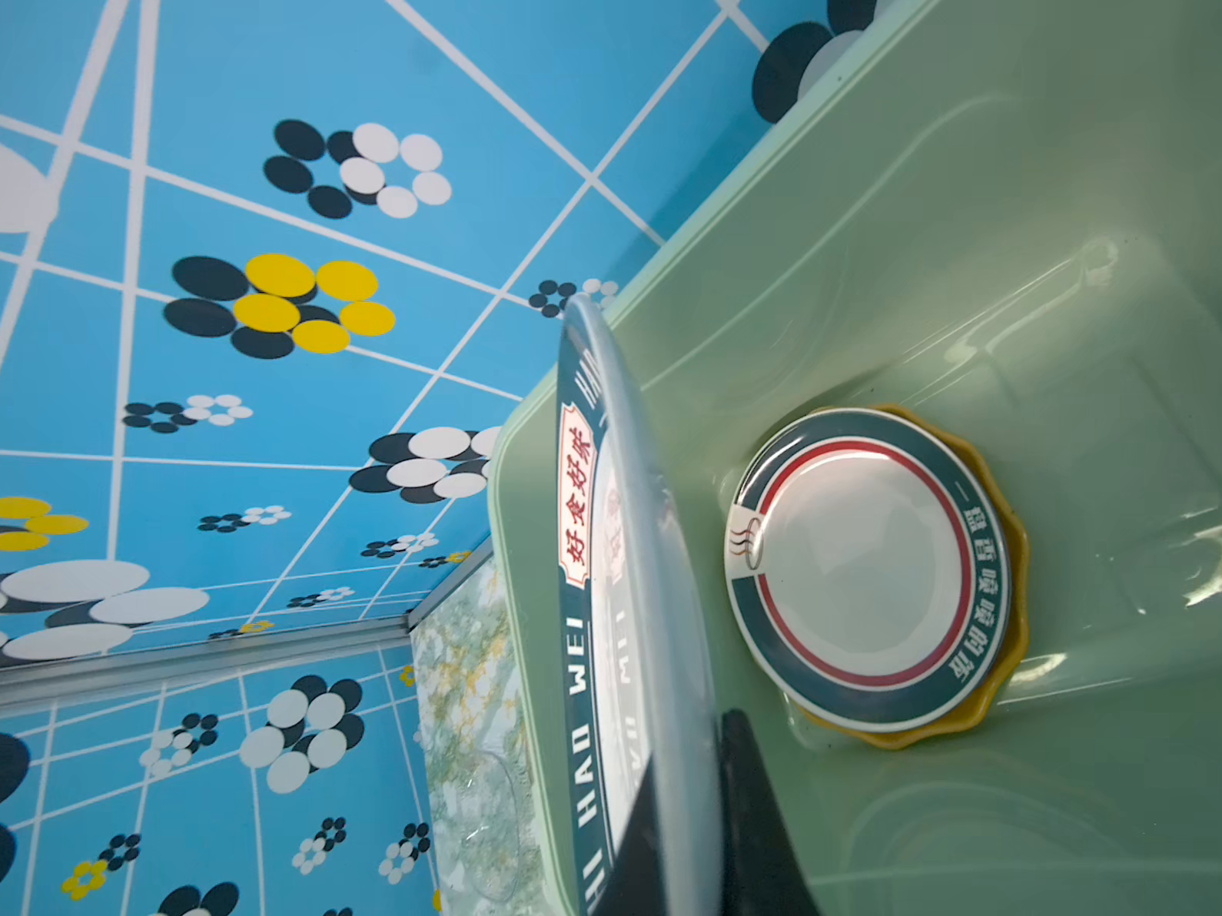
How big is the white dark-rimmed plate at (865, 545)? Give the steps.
True size ~ 16.7 cm
Edge pixels: (765, 670), (968, 468)
Apparent size = sqrt((968 - 765)**2 + (670 - 468)**2) = 286 px
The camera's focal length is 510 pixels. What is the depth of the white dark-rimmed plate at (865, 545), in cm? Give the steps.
Depth = focal length * true size / apparent size = 510 * 16.7 / 286 = 29.8 cm
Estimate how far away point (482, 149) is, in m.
0.29
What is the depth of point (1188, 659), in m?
0.24
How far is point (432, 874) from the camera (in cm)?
73.1
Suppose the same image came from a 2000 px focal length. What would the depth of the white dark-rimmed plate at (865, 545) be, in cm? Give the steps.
Depth = focal length * true size / apparent size = 2000 * 16.7 / 286 = 116.8 cm
